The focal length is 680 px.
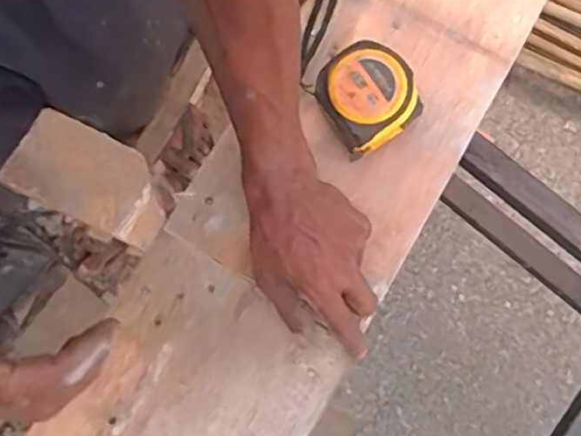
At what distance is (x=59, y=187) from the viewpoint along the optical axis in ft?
0.98

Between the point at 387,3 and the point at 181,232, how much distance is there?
0.842ft

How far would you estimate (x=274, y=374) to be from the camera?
530 millimetres

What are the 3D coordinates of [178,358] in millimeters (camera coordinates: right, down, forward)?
(-81, 102, 542)

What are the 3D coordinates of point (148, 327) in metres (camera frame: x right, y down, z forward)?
(-0.105, 0.079, 0.547)

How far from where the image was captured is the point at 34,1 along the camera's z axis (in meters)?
0.55

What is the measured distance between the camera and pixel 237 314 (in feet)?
1.77

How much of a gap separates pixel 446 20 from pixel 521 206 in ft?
1.08

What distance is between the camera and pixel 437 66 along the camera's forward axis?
55.2cm

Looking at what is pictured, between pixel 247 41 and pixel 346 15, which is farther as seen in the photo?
pixel 346 15

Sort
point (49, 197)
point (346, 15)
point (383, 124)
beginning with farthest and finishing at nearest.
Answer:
point (346, 15), point (383, 124), point (49, 197)

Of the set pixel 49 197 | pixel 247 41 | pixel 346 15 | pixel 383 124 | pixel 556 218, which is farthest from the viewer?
pixel 556 218

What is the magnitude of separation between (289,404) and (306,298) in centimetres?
8.8

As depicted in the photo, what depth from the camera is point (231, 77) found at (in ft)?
1.40

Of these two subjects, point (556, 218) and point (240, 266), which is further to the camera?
point (556, 218)

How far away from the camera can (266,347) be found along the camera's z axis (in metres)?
0.54

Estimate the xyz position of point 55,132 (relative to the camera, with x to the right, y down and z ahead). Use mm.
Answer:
(-98, -38, 298)

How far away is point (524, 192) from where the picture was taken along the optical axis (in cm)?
80.0

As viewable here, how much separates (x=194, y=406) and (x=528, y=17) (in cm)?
41.0

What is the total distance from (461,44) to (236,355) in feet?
1.02

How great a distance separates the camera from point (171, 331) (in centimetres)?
54.5

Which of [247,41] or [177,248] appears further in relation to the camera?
[177,248]

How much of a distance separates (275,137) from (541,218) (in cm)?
46.5
